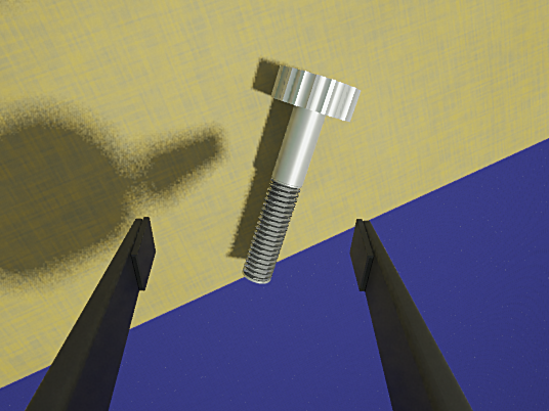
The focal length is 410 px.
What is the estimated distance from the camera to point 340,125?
27.5 centimetres

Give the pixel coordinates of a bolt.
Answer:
[294, 158]

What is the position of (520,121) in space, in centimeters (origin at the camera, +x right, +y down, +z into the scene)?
(18.9, -6.5, 32.1)

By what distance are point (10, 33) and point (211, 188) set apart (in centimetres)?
13.2

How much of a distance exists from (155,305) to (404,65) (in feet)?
0.755

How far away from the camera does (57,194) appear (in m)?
0.235

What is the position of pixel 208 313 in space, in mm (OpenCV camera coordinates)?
(-198, 322, 1240)

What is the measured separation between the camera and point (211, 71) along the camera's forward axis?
0.237 m

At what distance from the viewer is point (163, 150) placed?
24.5 centimetres

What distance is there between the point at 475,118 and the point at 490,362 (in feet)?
5.828

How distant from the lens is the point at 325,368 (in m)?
1.469

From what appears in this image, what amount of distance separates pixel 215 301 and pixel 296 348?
354 mm

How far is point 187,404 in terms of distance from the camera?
1336mm

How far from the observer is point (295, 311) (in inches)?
52.73

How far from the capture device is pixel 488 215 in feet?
4.772
